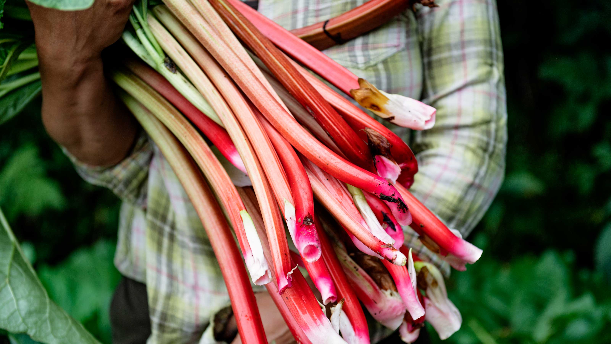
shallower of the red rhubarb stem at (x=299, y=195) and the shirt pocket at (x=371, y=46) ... the red rhubarb stem
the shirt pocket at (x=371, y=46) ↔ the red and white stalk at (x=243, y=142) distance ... 29 centimeters
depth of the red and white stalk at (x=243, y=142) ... 70 centimeters
